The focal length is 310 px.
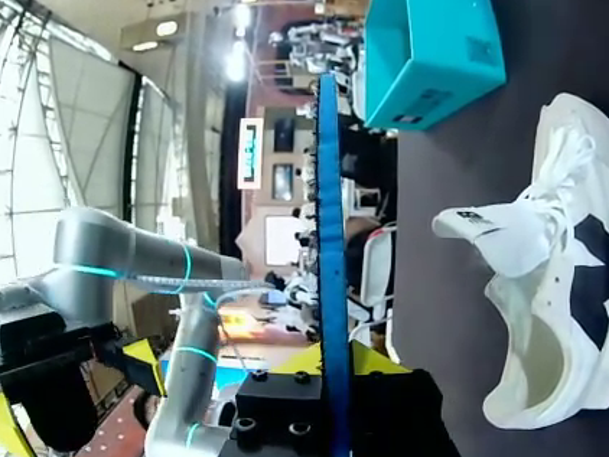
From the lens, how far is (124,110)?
18.620 ft

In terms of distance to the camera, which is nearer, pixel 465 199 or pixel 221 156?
pixel 465 199

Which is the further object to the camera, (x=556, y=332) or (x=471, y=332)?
(x=471, y=332)

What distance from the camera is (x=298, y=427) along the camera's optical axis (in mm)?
66

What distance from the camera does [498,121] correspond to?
34.4cm

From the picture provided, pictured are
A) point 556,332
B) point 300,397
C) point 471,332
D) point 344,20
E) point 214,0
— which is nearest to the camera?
point 300,397

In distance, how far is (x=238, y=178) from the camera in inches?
275.36

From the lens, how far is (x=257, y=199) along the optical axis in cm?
683.7

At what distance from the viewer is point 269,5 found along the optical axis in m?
5.122

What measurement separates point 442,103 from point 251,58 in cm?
683.9

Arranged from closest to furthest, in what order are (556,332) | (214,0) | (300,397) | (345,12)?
(300,397) < (556,332) < (345,12) < (214,0)

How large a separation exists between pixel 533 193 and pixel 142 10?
772.9cm

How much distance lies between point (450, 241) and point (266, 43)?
6.775m

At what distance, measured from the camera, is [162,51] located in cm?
556.6

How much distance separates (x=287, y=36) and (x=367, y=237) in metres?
3.812

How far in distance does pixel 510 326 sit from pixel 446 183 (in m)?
0.393

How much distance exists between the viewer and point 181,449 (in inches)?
15.09

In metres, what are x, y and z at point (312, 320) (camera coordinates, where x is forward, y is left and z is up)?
(3.894, -0.089, -1.219)

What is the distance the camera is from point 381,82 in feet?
2.139

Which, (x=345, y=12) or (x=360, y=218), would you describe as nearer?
(x=360, y=218)

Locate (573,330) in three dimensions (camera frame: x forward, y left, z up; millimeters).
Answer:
(132, -173, -68)

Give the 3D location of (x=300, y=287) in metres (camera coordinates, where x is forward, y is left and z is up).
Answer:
(3.179, 0.044, -0.624)

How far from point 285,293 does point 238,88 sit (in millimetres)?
5288
